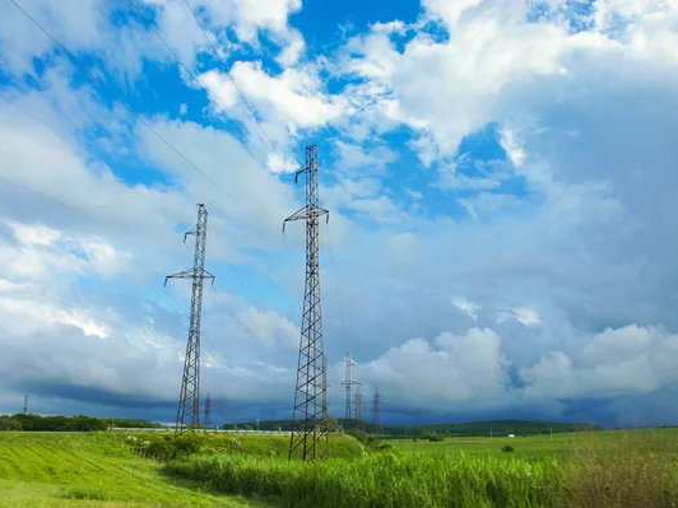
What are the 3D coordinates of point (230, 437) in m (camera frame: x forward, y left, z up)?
(63.56, 12.68, -21.46)

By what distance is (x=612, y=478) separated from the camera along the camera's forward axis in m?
11.7

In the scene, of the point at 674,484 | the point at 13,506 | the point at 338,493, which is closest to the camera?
the point at 674,484

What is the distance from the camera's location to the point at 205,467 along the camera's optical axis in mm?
37756

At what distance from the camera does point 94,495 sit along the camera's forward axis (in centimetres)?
2310

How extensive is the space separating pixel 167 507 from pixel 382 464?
8722 millimetres

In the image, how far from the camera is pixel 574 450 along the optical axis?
12864mm

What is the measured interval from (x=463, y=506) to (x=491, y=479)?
1664 millimetres

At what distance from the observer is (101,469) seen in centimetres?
3814

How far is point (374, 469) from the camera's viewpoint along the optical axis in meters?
23.0

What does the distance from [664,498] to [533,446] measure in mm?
72072

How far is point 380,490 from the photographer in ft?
65.4

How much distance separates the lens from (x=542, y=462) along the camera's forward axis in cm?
1777

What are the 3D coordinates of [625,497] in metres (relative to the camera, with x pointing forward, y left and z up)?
(11.65, -6.15, -5.25)

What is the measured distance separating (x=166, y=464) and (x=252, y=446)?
20.5 m

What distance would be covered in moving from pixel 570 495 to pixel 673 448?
2.78 meters

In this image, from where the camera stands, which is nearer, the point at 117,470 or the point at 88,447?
the point at 117,470

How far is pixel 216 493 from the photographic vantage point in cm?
3321

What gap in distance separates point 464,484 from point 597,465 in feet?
20.9

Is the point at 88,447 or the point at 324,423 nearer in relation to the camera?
the point at 324,423

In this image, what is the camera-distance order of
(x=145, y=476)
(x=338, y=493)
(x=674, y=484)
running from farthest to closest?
1. (x=145, y=476)
2. (x=338, y=493)
3. (x=674, y=484)

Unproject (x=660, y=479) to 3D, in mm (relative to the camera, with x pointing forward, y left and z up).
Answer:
(11492, -6827, -4801)
